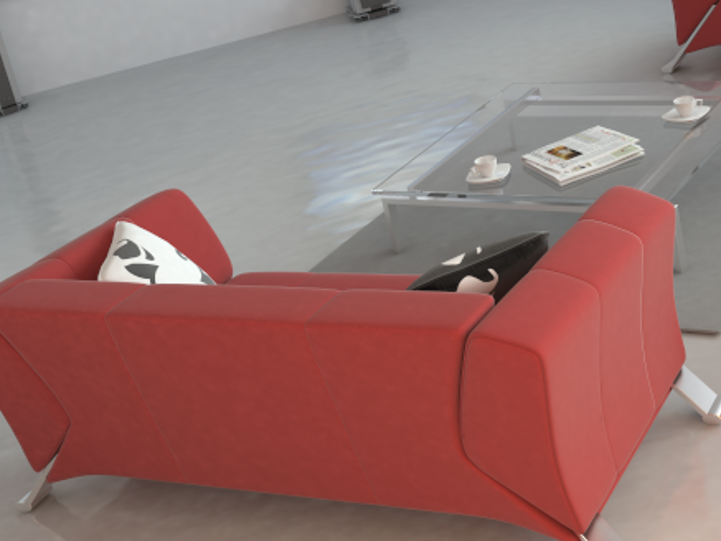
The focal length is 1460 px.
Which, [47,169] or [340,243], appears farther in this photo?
[47,169]

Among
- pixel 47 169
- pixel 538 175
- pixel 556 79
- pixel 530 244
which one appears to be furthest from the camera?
pixel 47 169

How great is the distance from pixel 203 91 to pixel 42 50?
50.8 inches

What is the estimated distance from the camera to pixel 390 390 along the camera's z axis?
3.39m

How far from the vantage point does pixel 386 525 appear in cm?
391

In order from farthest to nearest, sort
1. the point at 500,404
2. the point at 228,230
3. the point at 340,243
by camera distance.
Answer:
the point at 228,230 → the point at 340,243 → the point at 500,404

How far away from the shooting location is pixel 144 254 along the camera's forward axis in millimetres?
4175

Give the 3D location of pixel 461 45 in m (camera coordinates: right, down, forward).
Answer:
(0.54, -1.21, 7.82)

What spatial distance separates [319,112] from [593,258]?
3955 mm

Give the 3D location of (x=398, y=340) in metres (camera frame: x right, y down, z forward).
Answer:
(0.09, 0.15, 3.28)

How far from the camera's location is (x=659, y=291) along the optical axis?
3.82 metres

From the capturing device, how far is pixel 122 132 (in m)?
7.72

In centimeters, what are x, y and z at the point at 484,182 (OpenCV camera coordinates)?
(43, -31, 510)

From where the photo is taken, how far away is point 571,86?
5.87 m

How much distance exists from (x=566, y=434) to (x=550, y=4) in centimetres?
525

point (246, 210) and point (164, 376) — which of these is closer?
point (164, 376)

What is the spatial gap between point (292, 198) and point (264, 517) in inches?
94.0

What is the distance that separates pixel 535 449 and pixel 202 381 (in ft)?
2.89

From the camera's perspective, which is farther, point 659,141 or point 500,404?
point 659,141

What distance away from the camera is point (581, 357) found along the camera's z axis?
3329 millimetres

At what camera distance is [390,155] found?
6479 millimetres

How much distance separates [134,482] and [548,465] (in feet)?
5.11

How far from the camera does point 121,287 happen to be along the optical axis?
3846 millimetres
